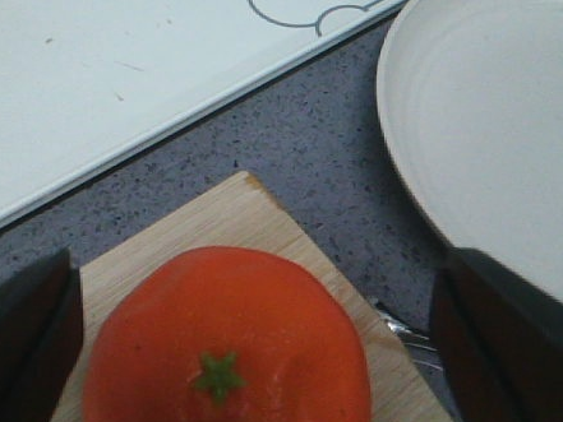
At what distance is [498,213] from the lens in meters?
0.24

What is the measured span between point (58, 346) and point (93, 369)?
0.04 meters

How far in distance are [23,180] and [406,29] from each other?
0.16m

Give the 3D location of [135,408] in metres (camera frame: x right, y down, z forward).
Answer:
(-0.030, 0.041, 0.135)

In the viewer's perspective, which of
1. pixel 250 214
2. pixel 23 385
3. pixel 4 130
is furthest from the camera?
pixel 4 130

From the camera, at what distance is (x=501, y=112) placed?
26.7cm

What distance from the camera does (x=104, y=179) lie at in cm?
23.6

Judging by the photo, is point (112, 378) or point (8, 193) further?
point (8, 193)

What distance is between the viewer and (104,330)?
149mm

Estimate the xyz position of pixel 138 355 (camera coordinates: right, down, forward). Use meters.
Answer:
(-0.031, 0.031, 0.139)

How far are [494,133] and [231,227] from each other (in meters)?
0.12

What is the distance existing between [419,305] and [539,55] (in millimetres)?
139

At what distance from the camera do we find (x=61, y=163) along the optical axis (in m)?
0.23

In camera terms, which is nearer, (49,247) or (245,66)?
(49,247)

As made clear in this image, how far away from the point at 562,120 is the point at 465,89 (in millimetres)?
42

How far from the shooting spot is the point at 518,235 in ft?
0.79

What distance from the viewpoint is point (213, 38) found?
0.27 m

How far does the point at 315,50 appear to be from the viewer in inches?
10.30

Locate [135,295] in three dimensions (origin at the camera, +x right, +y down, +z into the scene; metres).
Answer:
(-0.035, 0.020, 0.151)

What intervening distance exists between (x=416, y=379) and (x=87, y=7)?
208 mm

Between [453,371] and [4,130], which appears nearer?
[453,371]

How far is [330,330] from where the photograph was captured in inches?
5.78

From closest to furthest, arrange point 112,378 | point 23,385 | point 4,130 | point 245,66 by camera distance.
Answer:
point 23,385 → point 112,378 → point 4,130 → point 245,66
